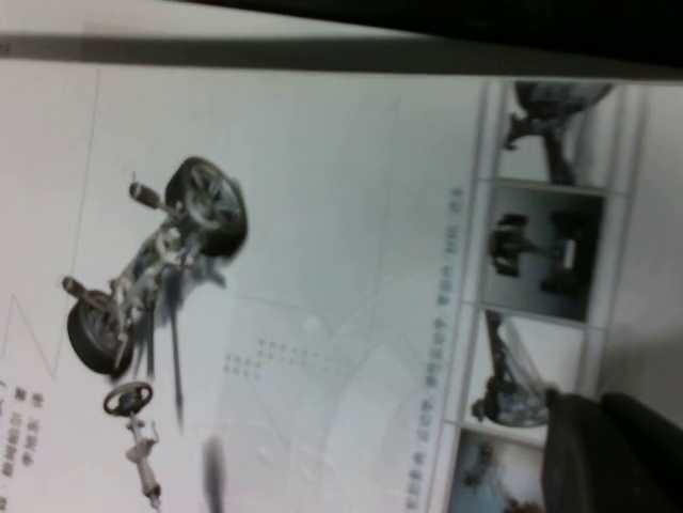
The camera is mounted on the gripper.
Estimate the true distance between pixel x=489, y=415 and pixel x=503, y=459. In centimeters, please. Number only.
0.9
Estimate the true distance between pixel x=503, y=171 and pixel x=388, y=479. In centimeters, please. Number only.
7.2
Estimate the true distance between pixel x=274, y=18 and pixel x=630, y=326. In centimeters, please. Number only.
11.3
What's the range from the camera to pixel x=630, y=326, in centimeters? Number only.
12.4
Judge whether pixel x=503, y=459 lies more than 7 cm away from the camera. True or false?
true
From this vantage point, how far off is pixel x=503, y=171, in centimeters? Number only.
13.4
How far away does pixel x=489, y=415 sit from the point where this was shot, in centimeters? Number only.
13.6
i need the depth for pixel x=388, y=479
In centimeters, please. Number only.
14.5
